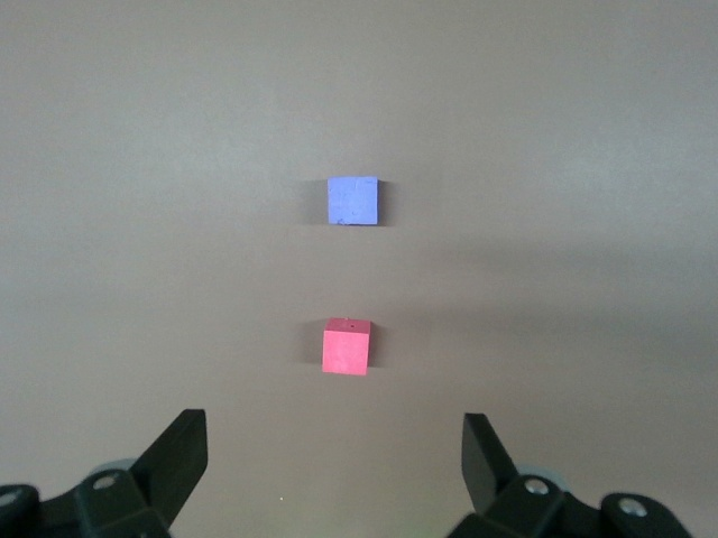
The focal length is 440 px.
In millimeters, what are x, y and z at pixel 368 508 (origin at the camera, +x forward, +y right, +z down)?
(684, 9, 371)

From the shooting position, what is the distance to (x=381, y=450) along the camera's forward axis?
665mm

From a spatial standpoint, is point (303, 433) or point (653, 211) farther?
point (303, 433)

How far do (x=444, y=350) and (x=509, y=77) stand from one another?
0.381 meters

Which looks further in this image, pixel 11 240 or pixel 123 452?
pixel 123 452

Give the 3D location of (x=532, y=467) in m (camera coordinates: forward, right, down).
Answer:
(0.654, 0.257, 0.294)

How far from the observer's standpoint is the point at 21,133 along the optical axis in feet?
1.986

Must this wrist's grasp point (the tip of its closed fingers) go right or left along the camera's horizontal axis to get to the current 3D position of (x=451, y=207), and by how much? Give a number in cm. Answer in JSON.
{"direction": "right", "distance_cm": 13.2}

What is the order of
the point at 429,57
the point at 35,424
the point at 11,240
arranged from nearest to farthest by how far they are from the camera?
1. the point at 429,57
2. the point at 11,240
3. the point at 35,424

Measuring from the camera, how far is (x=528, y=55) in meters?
0.559

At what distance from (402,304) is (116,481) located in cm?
53.2

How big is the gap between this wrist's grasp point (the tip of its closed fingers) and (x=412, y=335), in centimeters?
47.5

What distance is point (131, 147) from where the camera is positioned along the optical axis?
60.2 centimetres

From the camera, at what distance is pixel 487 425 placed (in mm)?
145

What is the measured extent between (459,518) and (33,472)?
2.259 feet

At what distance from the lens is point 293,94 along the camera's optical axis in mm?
581

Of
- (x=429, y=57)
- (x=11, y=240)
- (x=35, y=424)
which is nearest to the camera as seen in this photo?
(x=429, y=57)

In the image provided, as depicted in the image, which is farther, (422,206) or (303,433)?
(303,433)

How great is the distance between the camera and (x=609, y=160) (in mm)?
577

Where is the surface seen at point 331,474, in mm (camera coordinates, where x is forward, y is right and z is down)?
(676, -48, 314)

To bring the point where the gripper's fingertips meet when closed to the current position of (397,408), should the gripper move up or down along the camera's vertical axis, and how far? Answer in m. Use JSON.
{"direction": "down", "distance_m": 0.140}

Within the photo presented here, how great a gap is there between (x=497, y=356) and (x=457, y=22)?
45.7 centimetres

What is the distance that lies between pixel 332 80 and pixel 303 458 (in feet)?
1.827

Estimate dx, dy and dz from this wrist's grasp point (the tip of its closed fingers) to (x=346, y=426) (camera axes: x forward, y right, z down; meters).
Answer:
(0.496, -0.015, 0.170)

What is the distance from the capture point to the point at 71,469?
0.695 m

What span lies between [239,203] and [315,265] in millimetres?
137

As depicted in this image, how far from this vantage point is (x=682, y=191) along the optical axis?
579 millimetres
